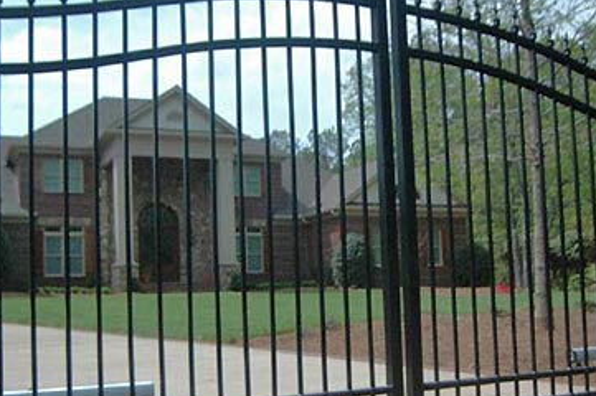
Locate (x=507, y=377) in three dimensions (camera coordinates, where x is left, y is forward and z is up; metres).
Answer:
(-1.28, 4.48, -1.09)

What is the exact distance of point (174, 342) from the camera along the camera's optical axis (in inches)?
428

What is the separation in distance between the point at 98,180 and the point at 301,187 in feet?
103

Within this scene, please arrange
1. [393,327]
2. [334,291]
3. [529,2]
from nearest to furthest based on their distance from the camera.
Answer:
[393,327] → [529,2] → [334,291]

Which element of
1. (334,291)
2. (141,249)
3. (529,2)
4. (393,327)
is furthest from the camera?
(141,249)

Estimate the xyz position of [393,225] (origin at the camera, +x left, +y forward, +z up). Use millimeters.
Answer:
(-551, 4281, -158)

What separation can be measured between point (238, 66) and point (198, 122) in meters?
21.8

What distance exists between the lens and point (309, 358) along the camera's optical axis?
917 cm

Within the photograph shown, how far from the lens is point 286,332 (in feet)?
36.7

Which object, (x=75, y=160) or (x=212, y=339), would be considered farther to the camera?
(x=75, y=160)

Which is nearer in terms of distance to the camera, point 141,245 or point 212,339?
point 212,339

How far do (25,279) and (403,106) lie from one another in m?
24.0

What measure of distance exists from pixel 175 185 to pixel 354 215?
7.13 meters

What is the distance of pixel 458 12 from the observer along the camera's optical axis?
477 centimetres

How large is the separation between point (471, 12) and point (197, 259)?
17345 mm

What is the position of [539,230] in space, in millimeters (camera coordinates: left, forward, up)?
(-3429, 10568, -461)

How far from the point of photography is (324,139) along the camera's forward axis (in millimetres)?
56376

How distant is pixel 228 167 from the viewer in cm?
2789

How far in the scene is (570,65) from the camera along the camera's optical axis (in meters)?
4.93

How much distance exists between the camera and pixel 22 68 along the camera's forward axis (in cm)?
368

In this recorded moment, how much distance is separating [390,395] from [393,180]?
1.24 meters

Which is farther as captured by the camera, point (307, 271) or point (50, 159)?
point (307, 271)

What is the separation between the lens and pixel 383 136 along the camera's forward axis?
4.41 metres
